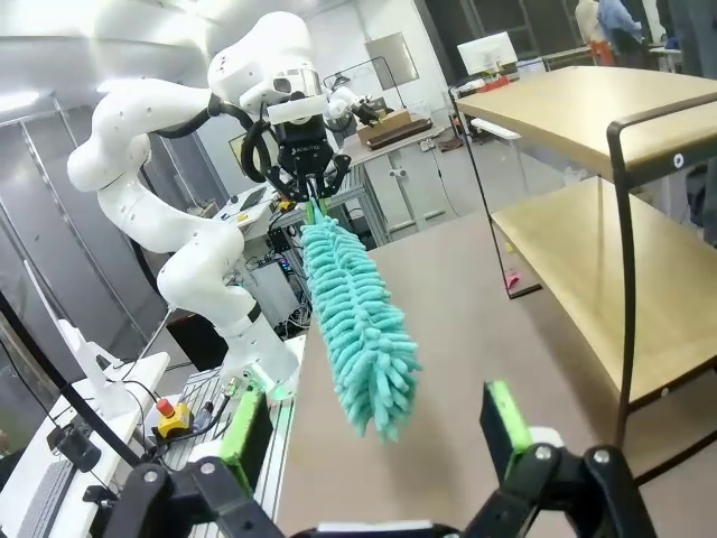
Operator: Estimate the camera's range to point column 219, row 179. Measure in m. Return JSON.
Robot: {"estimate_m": 5.92}
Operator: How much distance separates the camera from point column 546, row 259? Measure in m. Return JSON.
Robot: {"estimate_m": 0.43}
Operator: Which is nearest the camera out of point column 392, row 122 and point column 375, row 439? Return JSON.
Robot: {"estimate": "point column 375, row 439"}
